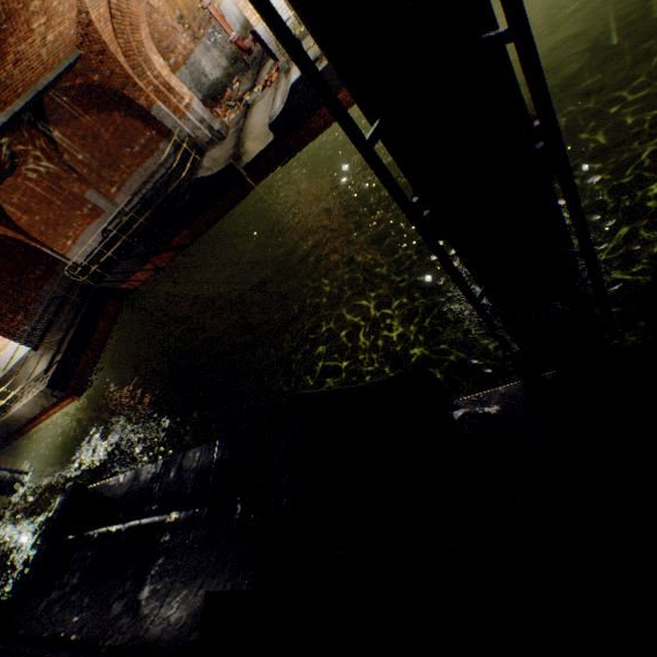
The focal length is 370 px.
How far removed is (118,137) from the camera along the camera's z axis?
44.2ft

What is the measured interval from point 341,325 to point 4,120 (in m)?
9.83

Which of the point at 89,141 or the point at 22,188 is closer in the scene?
the point at 89,141

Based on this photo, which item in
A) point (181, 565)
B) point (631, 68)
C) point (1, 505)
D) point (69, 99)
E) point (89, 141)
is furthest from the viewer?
point (1, 505)

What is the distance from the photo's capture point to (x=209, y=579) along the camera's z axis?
3.43 meters

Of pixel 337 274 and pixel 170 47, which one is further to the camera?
pixel 170 47

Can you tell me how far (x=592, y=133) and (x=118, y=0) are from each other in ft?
43.5

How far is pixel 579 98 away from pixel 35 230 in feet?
68.7

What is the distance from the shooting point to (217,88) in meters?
16.9

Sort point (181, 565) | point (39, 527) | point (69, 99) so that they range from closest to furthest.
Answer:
1. point (181, 565)
2. point (39, 527)
3. point (69, 99)

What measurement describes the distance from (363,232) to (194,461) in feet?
34.3

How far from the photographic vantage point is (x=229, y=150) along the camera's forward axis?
1263 centimetres

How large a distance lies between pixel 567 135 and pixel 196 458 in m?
11.8

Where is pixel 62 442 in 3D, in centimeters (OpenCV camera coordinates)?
(-1296, 559, 1752)

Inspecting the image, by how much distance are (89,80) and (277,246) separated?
24.9 feet

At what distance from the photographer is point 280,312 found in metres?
15.1

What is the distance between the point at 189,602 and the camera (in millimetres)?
3337

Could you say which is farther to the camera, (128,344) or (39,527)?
(128,344)

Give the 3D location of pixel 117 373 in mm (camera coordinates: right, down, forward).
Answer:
(-8944, 1919, 15346)

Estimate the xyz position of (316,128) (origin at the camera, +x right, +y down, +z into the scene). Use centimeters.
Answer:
(-36, -590, 1116)

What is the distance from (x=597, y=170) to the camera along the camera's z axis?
931cm

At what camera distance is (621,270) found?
310 inches

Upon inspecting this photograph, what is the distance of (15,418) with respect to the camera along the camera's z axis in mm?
15176
